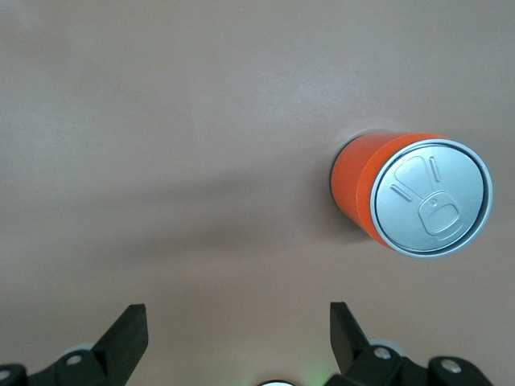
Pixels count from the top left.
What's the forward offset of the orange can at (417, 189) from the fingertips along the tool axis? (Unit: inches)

10.0 inches

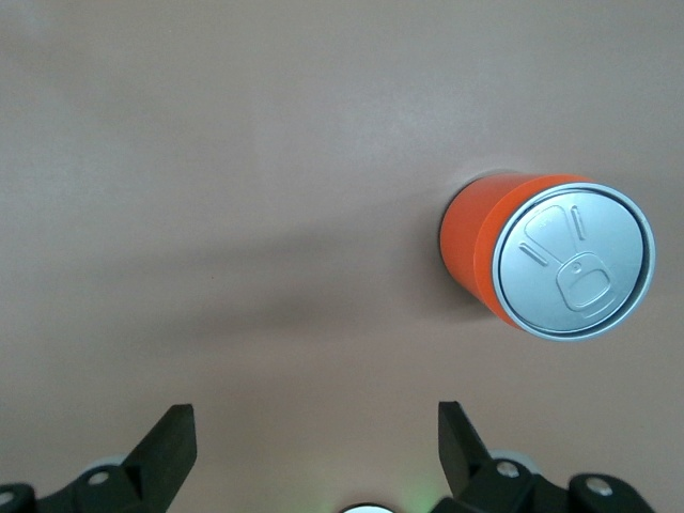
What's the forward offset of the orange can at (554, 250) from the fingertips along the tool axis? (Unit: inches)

9.9 inches

